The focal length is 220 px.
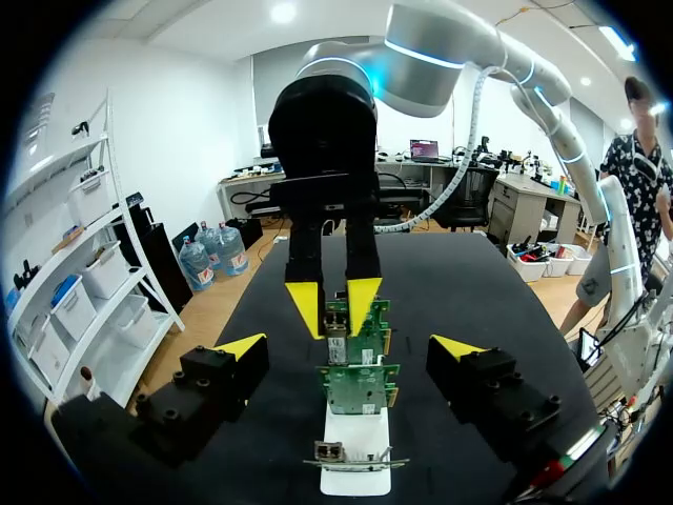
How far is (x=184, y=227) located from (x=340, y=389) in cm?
244.1

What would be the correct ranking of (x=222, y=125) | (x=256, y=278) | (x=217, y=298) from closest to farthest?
(x=256, y=278) < (x=217, y=298) < (x=222, y=125)

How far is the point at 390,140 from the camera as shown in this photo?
266.2 centimetres

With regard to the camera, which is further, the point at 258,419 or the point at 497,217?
the point at 497,217

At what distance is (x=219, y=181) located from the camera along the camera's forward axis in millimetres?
2374

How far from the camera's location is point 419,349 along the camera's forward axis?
0.32 m

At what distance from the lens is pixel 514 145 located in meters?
2.16

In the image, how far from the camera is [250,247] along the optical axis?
2.34 m

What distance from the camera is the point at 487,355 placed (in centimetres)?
6.9

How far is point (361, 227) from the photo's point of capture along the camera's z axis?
0.16 metres

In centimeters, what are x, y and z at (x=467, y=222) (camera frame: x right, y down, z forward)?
(98.5, -28.4, 160.3)

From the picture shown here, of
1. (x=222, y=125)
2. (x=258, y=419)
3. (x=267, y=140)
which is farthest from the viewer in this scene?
(x=267, y=140)

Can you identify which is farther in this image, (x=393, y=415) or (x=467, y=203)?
(x=467, y=203)

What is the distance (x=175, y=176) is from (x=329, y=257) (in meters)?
2.14

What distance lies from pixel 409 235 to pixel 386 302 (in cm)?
48.3

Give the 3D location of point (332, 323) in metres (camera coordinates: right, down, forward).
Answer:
(-0.010, 0.045, 0.147)

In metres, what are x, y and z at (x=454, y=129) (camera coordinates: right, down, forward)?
(1.468, -1.732, 2.388)

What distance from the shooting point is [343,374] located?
0.525 feet

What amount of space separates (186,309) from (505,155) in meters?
3.15

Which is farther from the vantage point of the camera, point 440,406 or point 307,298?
point 440,406

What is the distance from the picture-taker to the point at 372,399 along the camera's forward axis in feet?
0.61

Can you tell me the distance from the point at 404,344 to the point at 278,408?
222mm

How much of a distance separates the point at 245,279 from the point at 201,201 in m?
1.18
